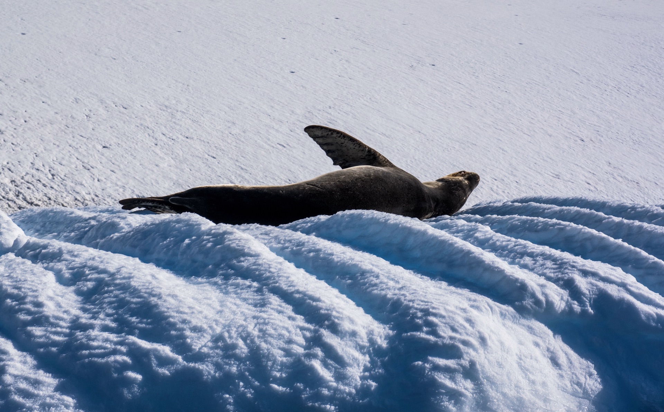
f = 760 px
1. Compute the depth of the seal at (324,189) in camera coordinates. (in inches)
179.8 in, roughly.
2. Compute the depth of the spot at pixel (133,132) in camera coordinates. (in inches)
220.8 in, roughly.
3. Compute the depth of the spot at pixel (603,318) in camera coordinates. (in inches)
127.2 in, roughly.
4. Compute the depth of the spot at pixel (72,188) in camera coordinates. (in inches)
192.0 in, roughly.
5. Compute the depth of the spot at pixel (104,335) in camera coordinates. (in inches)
117.5 in, roughly.
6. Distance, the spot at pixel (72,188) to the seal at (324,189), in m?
About 1.643 m apart.
